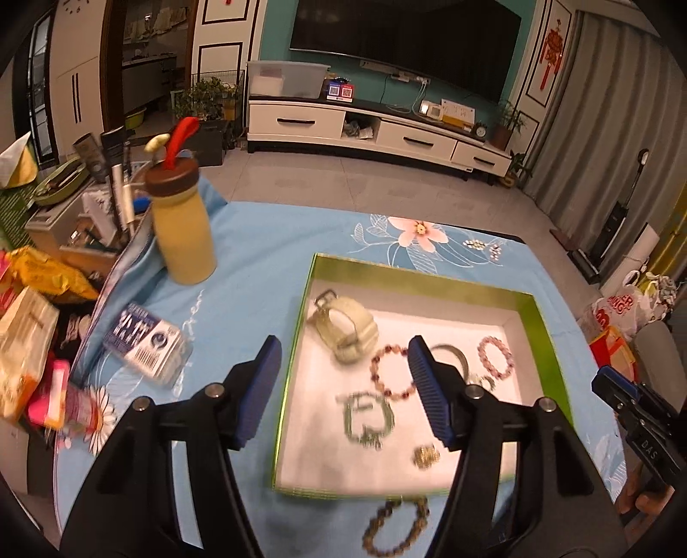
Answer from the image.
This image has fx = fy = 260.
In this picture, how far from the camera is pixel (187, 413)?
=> From the lens, pixel (187, 413) is about 6.3 cm away.
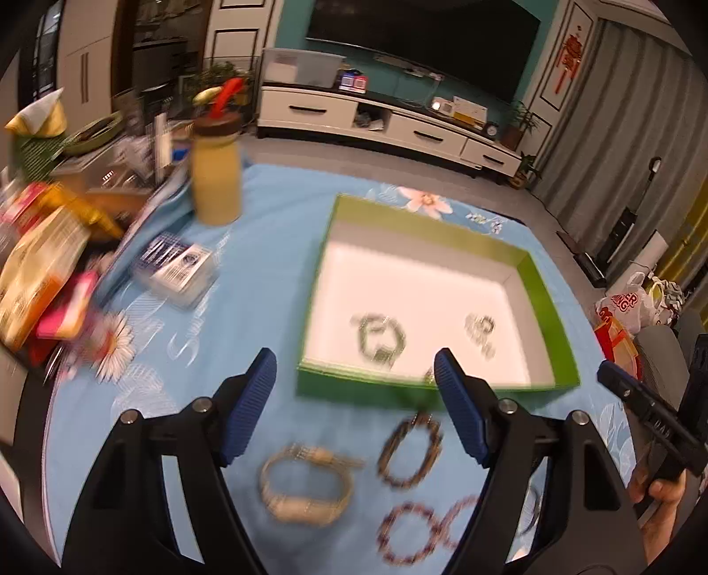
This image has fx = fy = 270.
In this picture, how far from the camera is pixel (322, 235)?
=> From the lens, pixel (322, 235) is about 35.5 cm away.
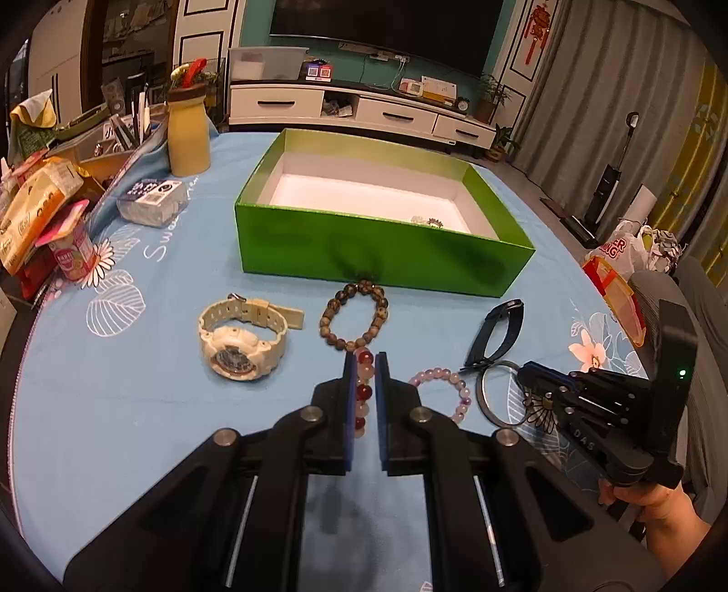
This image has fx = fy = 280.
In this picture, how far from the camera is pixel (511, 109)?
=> From the lens, pixel (511, 109) is about 201.0 cm away.
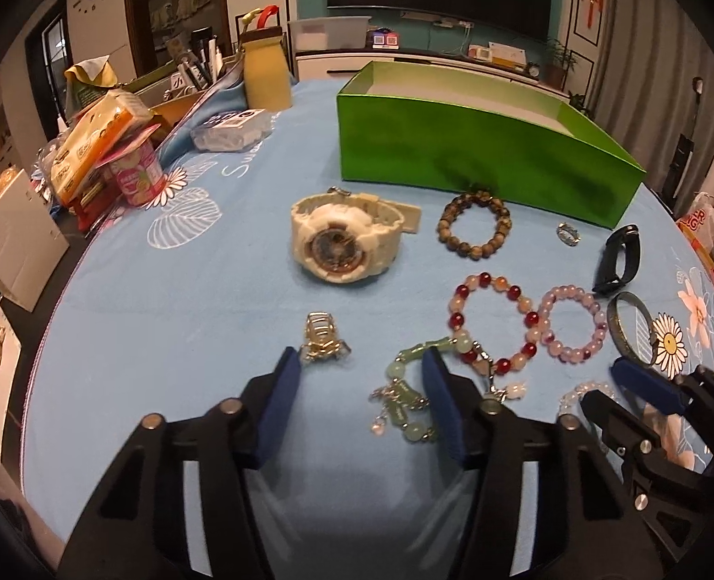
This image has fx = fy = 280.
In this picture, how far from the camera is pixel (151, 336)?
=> From the lens, pixel (151, 336) is about 13.4 cm away.
